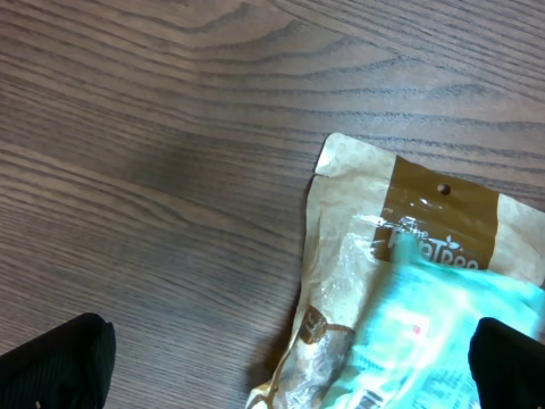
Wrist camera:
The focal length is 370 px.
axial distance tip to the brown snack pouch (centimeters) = 12.2
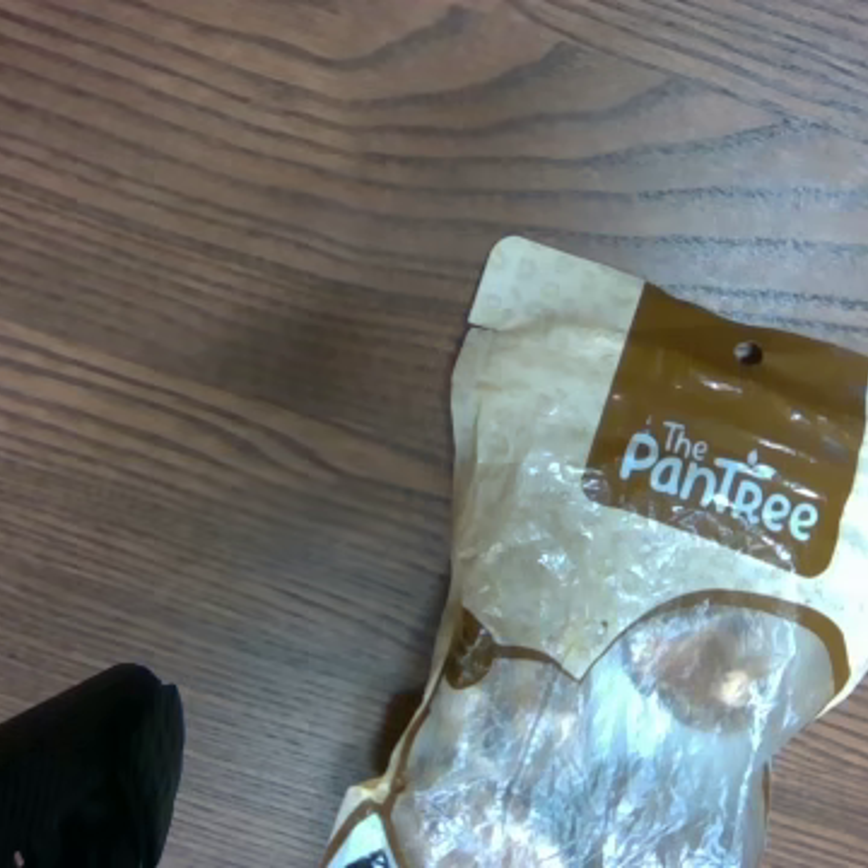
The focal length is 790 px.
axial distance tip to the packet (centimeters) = 10.9
